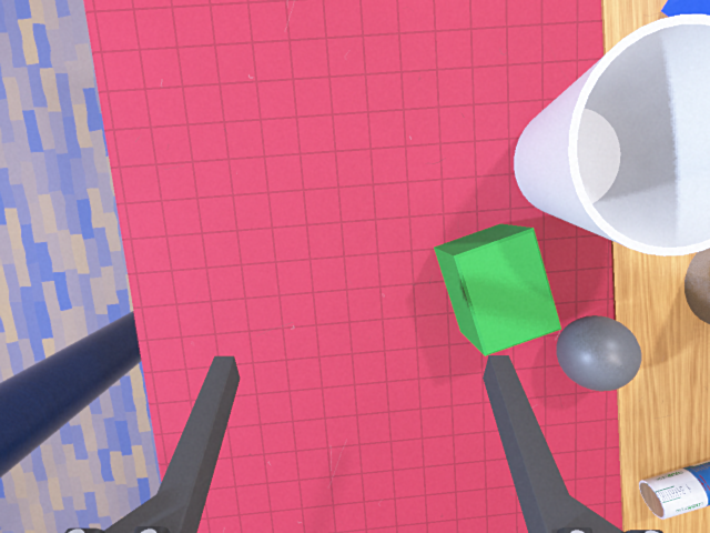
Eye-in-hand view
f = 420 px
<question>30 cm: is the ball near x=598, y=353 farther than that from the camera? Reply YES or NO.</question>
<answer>NO</answer>
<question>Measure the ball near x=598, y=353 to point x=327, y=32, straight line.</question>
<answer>21.1 cm</answer>
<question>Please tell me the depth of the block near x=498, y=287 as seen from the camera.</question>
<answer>19.7 cm</answer>
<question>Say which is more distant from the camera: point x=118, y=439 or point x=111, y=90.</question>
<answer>Point x=118, y=439</answer>
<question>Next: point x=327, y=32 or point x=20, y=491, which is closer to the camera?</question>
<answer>Point x=327, y=32</answer>
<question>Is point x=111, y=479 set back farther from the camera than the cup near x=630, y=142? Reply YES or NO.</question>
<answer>YES</answer>
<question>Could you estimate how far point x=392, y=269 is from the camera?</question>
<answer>23.5 cm</answer>
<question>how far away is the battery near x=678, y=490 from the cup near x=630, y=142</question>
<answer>19.9 cm</answer>
